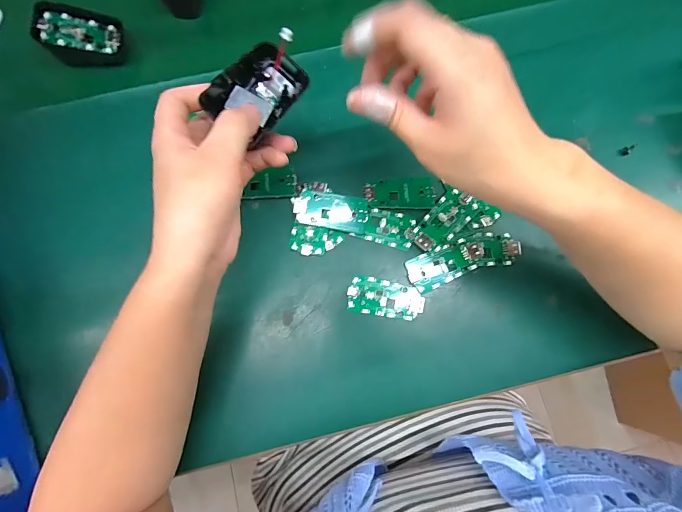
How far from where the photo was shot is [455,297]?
0.993ft

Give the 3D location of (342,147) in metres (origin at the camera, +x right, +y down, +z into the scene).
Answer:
(0.001, -0.101, 0.324)

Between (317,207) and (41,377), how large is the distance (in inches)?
10.78

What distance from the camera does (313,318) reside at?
0.979ft

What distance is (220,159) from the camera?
19.5cm

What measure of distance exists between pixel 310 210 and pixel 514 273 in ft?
0.617

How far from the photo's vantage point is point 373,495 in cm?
23.5

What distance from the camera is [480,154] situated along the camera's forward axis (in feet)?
0.583

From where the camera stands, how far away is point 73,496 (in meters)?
0.194

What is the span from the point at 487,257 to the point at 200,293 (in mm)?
237

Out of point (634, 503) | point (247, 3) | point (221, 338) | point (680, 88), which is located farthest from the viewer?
point (247, 3)

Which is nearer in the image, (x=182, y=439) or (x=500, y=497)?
(x=500, y=497)

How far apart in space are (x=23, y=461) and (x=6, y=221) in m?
0.203

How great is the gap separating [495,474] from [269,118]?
28.0 centimetres

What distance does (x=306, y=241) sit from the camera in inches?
12.03

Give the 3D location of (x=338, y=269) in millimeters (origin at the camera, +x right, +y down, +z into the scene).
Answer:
(-2, 12, 304)

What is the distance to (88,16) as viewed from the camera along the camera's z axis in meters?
0.331

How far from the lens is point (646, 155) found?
32.1 centimetres

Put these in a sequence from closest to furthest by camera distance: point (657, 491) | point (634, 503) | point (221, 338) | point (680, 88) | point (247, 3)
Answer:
point (634, 503), point (657, 491), point (221, 338), point (680, 88), point (247, 3)

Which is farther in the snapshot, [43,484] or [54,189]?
[54,189]

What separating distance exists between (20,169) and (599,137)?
557 millimetres

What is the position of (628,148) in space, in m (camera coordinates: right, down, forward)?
(0.269, -0.100, 0.324)

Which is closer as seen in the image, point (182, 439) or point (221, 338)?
point (182, 439)
